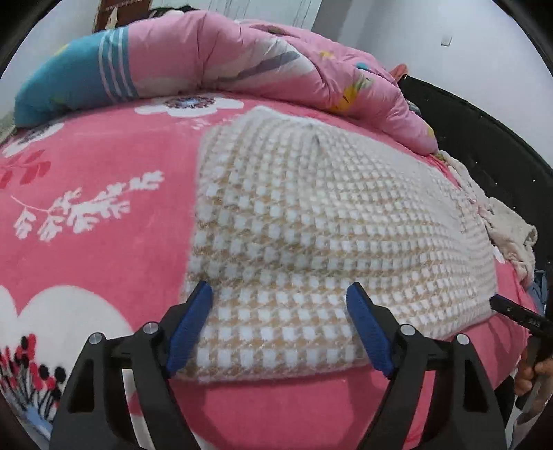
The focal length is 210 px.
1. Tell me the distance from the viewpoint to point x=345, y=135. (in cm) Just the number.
23.7
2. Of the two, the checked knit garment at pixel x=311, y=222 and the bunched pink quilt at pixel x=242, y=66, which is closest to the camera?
checked knit garment
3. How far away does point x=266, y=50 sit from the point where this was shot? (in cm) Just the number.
41.6
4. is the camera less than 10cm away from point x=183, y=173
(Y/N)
N.
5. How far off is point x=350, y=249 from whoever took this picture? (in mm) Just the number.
135
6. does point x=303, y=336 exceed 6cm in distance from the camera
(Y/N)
Y.
